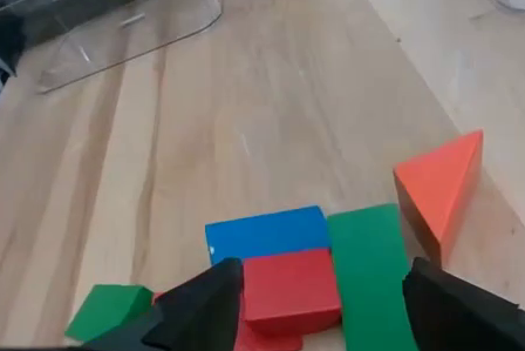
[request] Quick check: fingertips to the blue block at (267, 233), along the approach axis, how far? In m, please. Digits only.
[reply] 0.073
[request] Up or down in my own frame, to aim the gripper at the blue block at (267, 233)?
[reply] down
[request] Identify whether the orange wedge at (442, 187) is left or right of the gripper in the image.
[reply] right
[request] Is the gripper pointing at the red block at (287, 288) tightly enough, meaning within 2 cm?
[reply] no
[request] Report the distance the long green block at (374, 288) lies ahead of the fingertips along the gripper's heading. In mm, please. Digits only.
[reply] 35
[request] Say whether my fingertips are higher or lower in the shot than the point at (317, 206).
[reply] lower
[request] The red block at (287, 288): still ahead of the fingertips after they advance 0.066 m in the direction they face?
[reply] no
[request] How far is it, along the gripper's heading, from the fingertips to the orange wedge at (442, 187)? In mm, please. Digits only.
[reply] 49
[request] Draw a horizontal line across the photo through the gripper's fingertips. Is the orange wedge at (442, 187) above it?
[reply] yes
